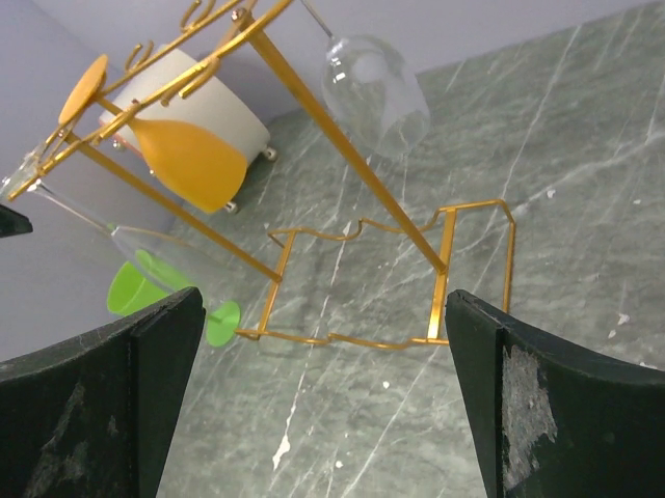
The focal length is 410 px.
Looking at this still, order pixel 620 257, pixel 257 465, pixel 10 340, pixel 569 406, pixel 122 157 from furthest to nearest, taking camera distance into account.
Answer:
pixel 122 157 > pixel 10 340 > pixel 257 465 > pixel 620 257 > pixel 569 406

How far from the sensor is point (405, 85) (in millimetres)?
318

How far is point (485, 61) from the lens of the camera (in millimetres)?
578

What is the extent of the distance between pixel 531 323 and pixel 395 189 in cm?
25.9

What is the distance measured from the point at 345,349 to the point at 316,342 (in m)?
0.040

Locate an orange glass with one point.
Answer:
(192, 156)

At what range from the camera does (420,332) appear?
1.443 ft

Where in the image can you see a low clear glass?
(135, 249)

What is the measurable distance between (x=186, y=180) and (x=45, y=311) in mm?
533

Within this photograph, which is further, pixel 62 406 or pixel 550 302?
pixel 550 302

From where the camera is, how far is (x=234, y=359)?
588 millimetres

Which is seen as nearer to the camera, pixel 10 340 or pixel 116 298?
pixel 116 298

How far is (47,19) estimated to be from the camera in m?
0.761

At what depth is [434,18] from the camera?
1.855ft

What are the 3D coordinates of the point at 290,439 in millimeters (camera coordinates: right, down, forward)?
(-58, 224, 470)

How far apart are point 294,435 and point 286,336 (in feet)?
0.411

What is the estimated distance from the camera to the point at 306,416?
473 mm

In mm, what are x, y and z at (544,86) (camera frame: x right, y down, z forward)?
(252, -196, 498)

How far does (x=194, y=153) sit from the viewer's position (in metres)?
0.427

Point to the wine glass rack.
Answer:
[447, 259]
